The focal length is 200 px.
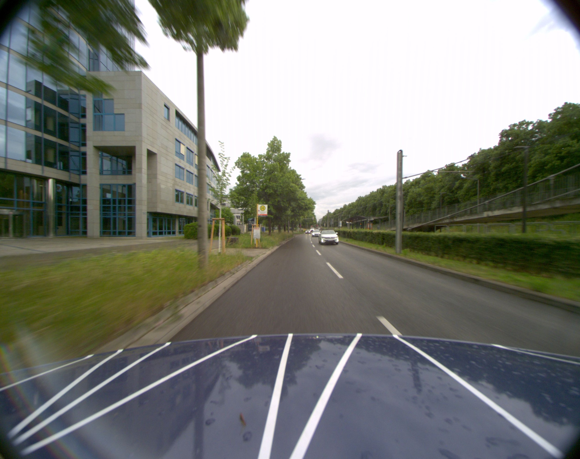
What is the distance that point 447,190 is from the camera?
48.9m

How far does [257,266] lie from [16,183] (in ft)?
114

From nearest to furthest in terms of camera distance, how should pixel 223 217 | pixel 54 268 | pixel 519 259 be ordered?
pixel 54 268 → pixel 519 259 → pixel 223 217

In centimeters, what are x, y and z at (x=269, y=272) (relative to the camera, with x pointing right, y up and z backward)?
(-86, -164, -814)

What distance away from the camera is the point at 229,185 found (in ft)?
31.9

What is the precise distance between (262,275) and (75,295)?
518 centimetres

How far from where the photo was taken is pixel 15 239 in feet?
63.6

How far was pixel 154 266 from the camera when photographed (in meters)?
4.96

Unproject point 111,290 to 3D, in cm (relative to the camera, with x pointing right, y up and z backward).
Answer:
(-282, -92, -320)

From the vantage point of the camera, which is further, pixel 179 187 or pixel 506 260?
pixel 179 187

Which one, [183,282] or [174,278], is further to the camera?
[174,278]

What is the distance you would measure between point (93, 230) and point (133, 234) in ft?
12.1

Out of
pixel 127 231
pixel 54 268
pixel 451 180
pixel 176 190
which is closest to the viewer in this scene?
pixel 54 268

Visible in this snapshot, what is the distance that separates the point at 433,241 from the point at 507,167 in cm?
4061

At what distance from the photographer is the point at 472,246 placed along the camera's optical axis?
26.4 feet

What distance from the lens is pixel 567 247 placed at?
17.1 ft

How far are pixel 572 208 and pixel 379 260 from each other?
10004 millimetres

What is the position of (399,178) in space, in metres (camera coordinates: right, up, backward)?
(5.88, 2.85, -11.01)

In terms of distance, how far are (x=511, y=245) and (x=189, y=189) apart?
115ft

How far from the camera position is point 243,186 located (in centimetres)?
2367

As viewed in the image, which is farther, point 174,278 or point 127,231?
point 127,231

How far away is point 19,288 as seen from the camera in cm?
319

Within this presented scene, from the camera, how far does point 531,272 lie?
614 cm
